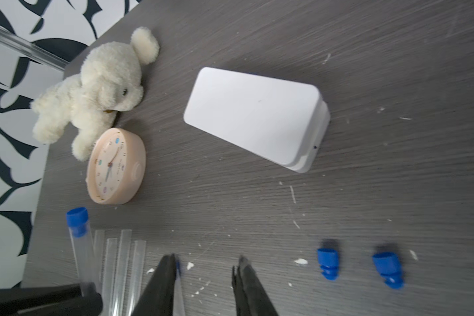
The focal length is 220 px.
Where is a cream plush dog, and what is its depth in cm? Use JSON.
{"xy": [82, 101], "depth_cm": 34.8}
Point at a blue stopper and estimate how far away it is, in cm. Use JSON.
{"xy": [387, 264], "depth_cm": 16.2}
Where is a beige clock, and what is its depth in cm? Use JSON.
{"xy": [118, 156], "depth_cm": 37.9}
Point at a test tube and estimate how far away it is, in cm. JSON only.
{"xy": [76, 215], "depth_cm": 18.3}
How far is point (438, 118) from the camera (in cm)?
17.3
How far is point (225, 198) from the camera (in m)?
0.276
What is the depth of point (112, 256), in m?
0.371
